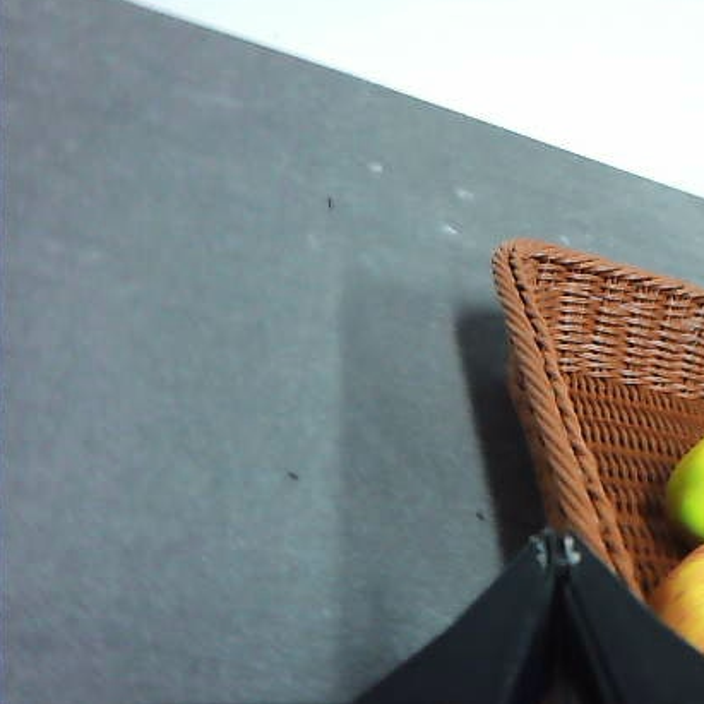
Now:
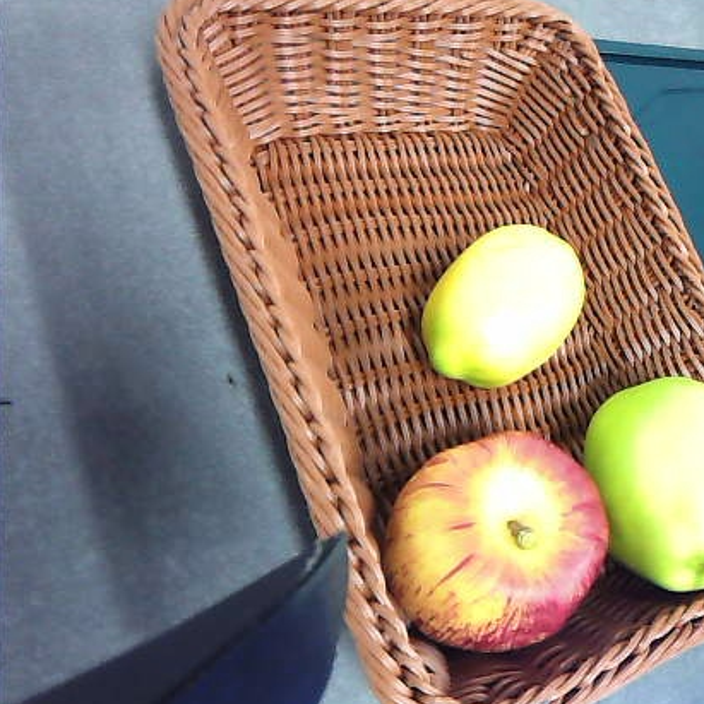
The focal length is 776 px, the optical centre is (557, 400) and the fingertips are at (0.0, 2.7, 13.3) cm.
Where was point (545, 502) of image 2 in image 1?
out of view
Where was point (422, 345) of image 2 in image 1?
[660, 521]
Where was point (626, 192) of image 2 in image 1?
out of view
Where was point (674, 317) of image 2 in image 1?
out of view
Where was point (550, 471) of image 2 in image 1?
out of view
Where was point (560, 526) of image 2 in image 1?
out of view
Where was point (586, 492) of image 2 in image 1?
out of view
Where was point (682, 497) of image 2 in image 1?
out of view
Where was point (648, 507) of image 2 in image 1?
out of view
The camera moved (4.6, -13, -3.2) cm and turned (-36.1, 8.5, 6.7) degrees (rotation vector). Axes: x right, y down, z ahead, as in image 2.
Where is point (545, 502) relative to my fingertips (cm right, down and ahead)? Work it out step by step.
Same point in image 1: out of view, so can't triangulate
Depth: about 25.4 cm
Right of the camera = (x - centre x) * depth / focal length = (545 - 557) * 25.4 / 776 = -0.4 cm
Down from the camera = (y - centre y) * depth / focal length = (502 - 400) * 25.4 / 776 = 3.3 cm
From the fingertips = (right, down, depth) - fingertips = (-0.4, 3.3, 25.4) - (0.0, 2.7, 13.3) = (-0.4, 0.6, 12.1) cm
Would closing now pinch that exact spot? no
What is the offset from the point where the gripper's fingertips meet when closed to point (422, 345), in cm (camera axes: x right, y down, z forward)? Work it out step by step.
Same point in image 1: (660, 521)
Lens distortion: small
With the camera's turn undone = (660, 521) rotated by (36.1, -8.5, -6.7) degrees = (529, -6)
Parallax in y = -6 - 345 = -351 px
Pixels from centre = -6 - 400 = -406 px
Depth = (focal length * move down - pixels from centre * move ahead) / parallax = (776 * (-13) - (-406) * (-3.2)) / (-351) = (-10088 - 1299.2) / (-351) = -11387.2 / (-351) = 32.4 cm
Right of the camera = (x - centre x) * depth / focal length = (422 - 557) * 32.4 / 776 = -5.6 cm
Down from the camera = (y - centre y) * depth / focal length = (345 - 400) * 32.4 / 776 = -2.3 cm
From the fingertips = (right, down, depth) - fingertips = (-5.6, -2.3, 32.4) - (0.0, 2.7, 13.3) = (-5.6, -5.0, 19.1) cm
Would closing now pinch that exact spot? no
